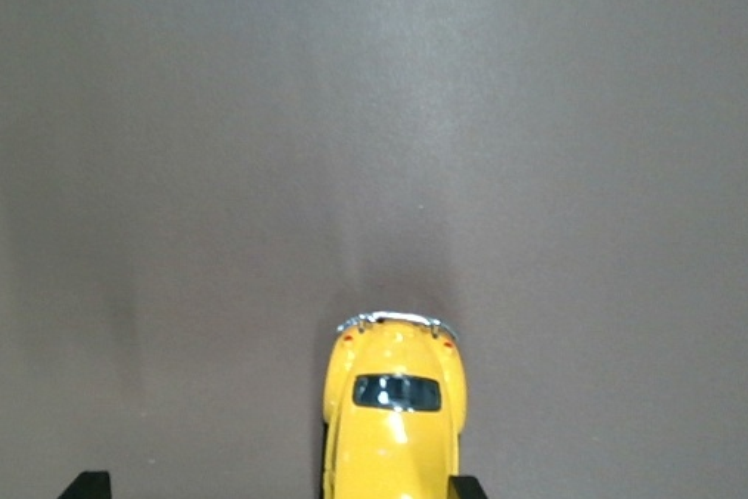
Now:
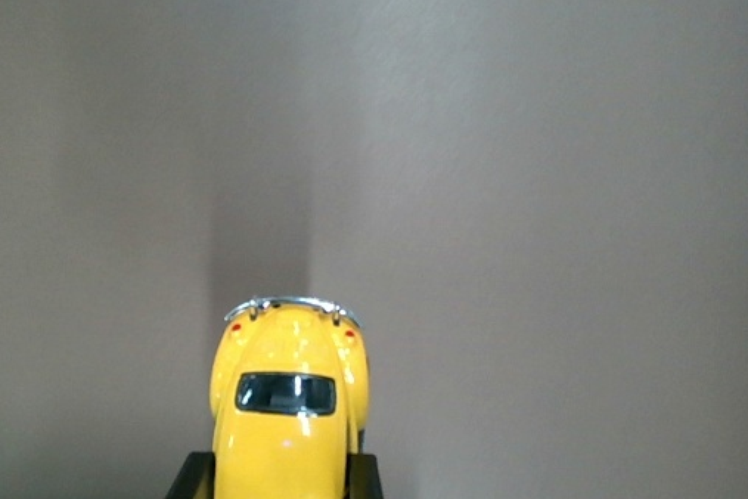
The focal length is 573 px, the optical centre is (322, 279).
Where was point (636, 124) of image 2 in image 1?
[733, 13]
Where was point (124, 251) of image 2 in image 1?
[61, 310]
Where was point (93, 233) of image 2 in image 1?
[19, 293]
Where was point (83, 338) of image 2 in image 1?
[25, 433]
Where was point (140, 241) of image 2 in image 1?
[80, 293]
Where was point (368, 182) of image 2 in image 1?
[367, 162]
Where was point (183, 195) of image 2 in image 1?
[126, 223]
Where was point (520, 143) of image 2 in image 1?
[568, 72]
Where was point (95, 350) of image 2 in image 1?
[42, 447]
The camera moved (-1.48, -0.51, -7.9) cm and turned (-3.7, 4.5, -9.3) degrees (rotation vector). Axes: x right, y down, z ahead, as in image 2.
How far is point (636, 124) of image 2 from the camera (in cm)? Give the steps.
Match in image 1: (733, 13)
Lens distortion: small
Corrected for the turn = (733, 13) rotated by (3.7, -4.5, 9.3) degrees = (717, 48)
Parallax in x = 717 - 636 = 81 px
Pixels from centre = 717 - 322 = 395 px
Depth = (focal length * move right - pixels from centre * move ahead) / parallax = (573 * (-1.48) - 395 * (-7.9)) / 81 = (-848.04 - (-3120.5)) / 81 = 2272.46 / 81 = 28.1 cm
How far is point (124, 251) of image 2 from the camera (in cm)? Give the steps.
Match in image 1: (61, 310)
Lens distortion: small
Corrected for the turn = (61, 310) rotated by (3.7, -4.5, 9.3) degrees = (6, 226)
Parallax in x = 6 - 124 = -118 px
Pixels from centre = 6 - 322 = -316 px
Depth = (focal length * move right - pixels from centre * move ahead) / parallax = (573 * (-1.48) - (-316) * (-7.9)) / (-118) = (-848.04 - 2496.4) / (-118) = -3344.44 / (-118) = 28.3 cm
